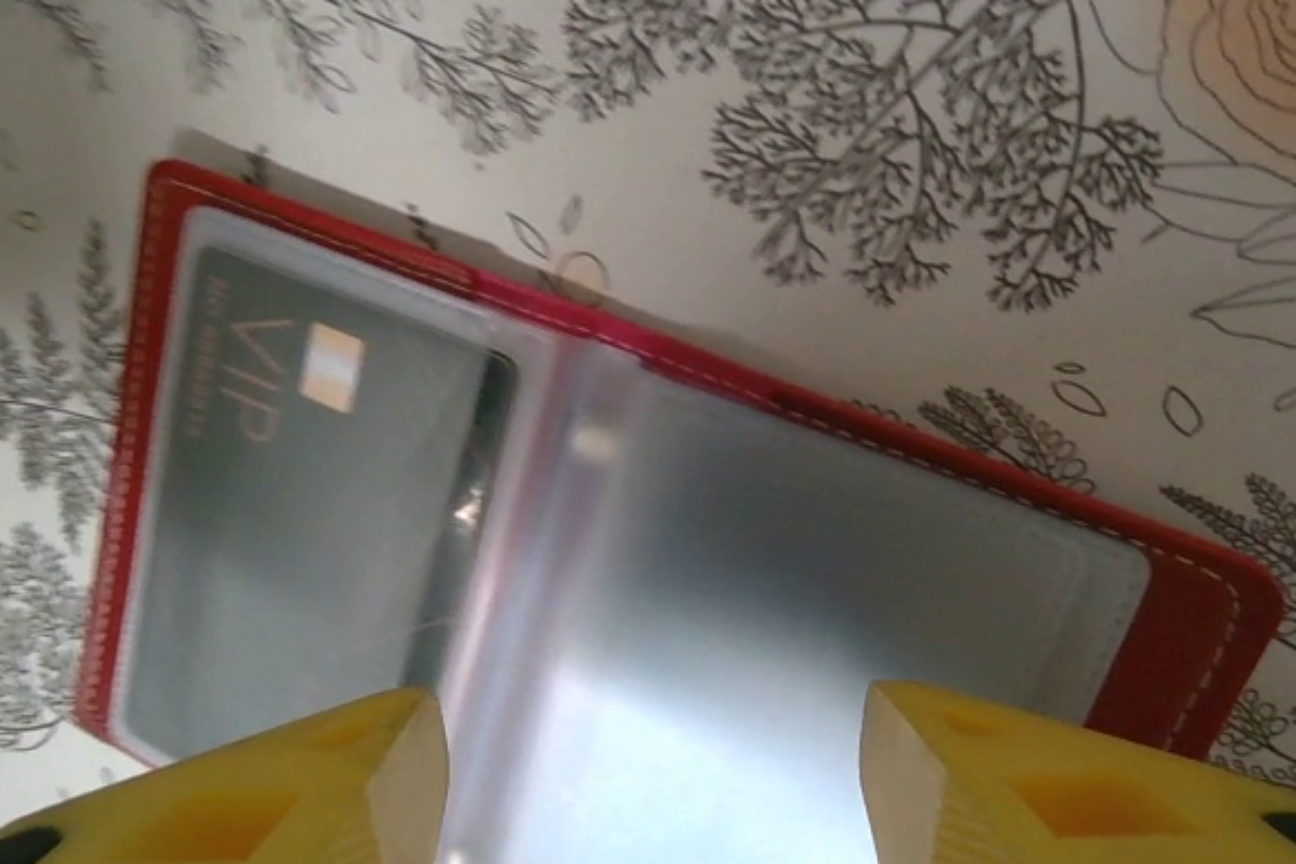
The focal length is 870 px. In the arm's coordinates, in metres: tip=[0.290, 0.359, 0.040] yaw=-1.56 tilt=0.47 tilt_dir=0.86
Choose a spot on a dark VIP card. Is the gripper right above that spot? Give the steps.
Dark VIP card: pixel (328, 459)
Going straight down, the gripper lands at: (712, 644)
Error right in the image ≈ -0.061 m
Error up in the image ≈ 0.021 m
Image right, in the arm's axes = (cos(yaw), sin(yaw)) = (cos(-1.56), sin(-1.56)) = (0.011, -1.000)
Image up, in the arm's axes = (-sin(yaw), cos(yaw)) = (1.000, 0.011)
Move = error right · image right + error up · image up = -0.061 · (0.011, -1.000) + 0.021 · (1.000, 0.011) = (0.020, 0.061) m
Goal = tip + move = (0.290, 0.359) + (0.020, 0.061) = (0.310, 0.420) m
Length of the move = √(0.020² + 0.061²) = 0.064 m
Lined up (within 0.02 m)? 0.064 ≥ 0.02, so no
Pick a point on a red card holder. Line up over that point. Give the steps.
Red card holder: pixel (1203, 622)
Going straight down, the gripper lands at: (712, 644)
Error right in the image ≈ 0.056 m
Error up in the image ≈ 0.009 m
Image right, in the arm's axes = (cos(yaw), sin(yaw)) = (cos(-1.56), sin(-1.56)) = (0.011, -1.000)
Image up, in the arm's axes = (-sin(yaw), cos(yaw)) = (1.000, 0.011)
Move = error right · image right + error up · image up = 0.056 · (0.011, -1.000) + 0.009 · (1.000, 0.011) = (0.010, -0.056) m
Goal = tip + move = (0.290, 0.359) + (0.010, -0.056) = (0.300, 0.303) m
Length of the move = √(0.010² + (-0.056)²) = 0.057 m
Already lined up (within 0.02 m)? 0.057 ≥ 0.02, so no
